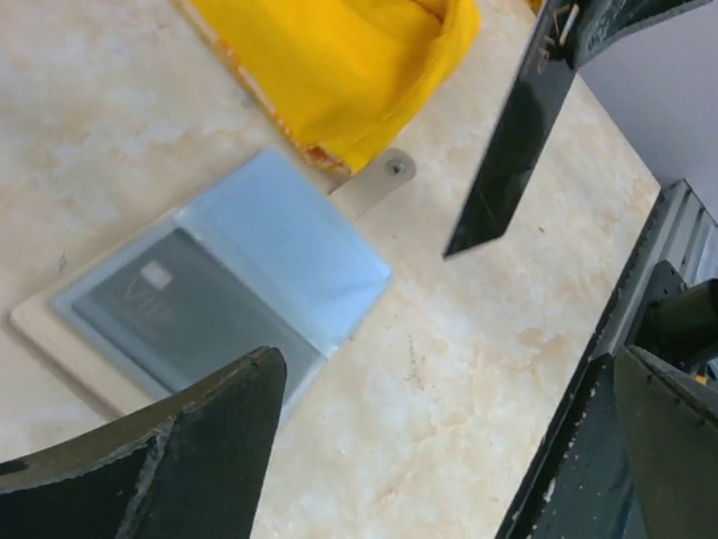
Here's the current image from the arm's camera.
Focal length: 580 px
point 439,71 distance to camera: 39.3 cm
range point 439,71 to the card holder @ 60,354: 28.8 cm
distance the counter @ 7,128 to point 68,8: 7.9 cm
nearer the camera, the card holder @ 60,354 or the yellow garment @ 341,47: the card holder
